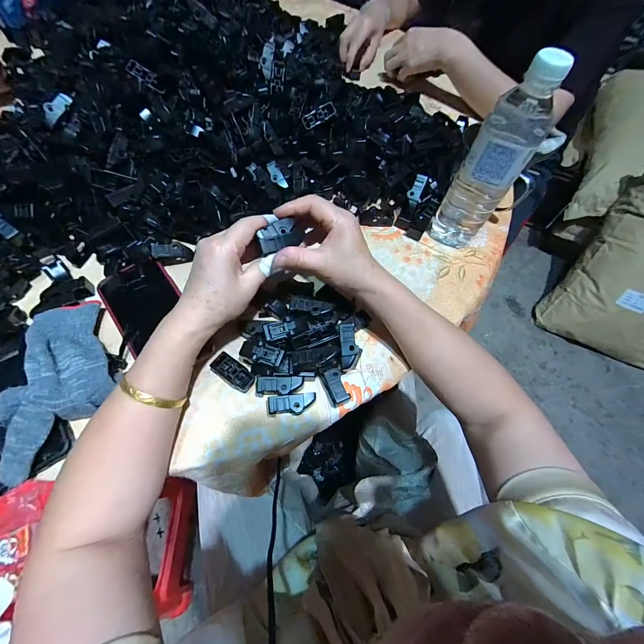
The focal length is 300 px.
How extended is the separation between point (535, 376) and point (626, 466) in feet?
1.244

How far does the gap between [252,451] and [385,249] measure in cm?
30.6

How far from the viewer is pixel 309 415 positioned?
12.68 inches

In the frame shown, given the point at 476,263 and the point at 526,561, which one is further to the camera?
the point at 476,263

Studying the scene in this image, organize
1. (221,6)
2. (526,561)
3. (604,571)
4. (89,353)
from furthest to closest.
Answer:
(221,6) → (89,353) → (526,561) → (604,571)

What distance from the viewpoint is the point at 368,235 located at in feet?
1.449

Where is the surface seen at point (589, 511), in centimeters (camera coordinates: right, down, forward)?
(20.1, 14.2, 22.8)

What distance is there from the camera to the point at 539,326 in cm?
131.9

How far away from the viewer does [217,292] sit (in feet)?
0.873

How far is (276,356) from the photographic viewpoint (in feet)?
1.038

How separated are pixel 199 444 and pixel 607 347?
1.630 meters

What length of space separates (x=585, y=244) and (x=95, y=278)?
1.711m

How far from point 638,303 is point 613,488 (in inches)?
26.62

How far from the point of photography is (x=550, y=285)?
57.51 inches

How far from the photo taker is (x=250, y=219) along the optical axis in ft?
0.921

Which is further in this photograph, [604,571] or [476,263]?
[476,263]

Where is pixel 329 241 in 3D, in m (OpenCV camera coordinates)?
(0.008, -0.076, 0.288)

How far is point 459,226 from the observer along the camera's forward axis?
43.6cm

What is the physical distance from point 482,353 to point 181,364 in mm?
304

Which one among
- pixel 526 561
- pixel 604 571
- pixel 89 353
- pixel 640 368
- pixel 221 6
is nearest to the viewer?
pixel 604 571

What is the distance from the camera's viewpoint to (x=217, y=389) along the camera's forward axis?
32.8 cm

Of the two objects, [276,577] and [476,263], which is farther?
[476,263]

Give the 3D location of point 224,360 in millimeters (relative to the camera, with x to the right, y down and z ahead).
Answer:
(-105, 42, 328)
